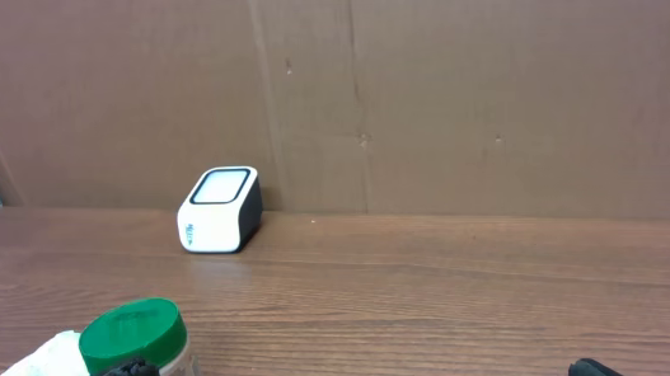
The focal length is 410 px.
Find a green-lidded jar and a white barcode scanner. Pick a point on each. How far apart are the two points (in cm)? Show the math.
Green-lidded jar: at (140, 330), depth ≈ 28.6 cm
White barcode scanner: at (223, 207), depth ≈ 55.2 cm
Difference across the image ≈ 10.5 cm
Depth difference = 55.2 - 28.6 = 26.6 cm
Straight-line distance = √(difference across the image² + depth difference²) = √(10.5² + 26.6²) = 28.6 cm
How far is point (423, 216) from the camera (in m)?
0.629
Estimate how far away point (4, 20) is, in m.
0.694
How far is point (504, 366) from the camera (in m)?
0.342
